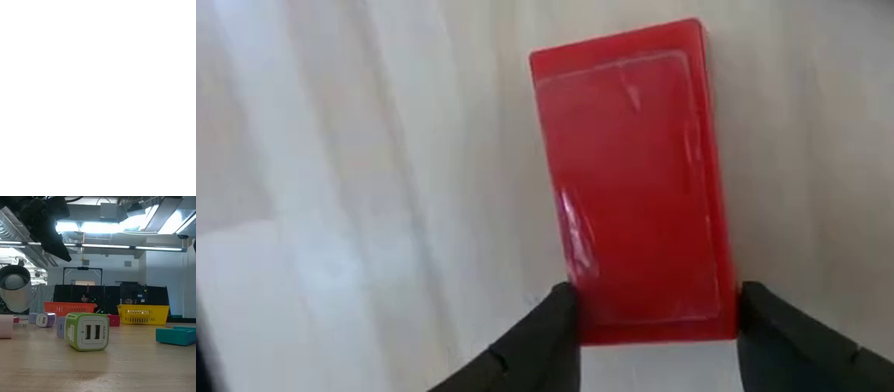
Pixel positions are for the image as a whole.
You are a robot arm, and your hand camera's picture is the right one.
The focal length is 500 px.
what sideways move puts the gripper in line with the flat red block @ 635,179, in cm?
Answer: The left/right displacement of the flat red block @ 635,179 relative to the tool tip is 0.7 cm to the left.
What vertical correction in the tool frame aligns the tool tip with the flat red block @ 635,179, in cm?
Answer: According to the wrist camera, the flat red block @ 635,179 sits relative to the claw's center line at 3.1 cm up.
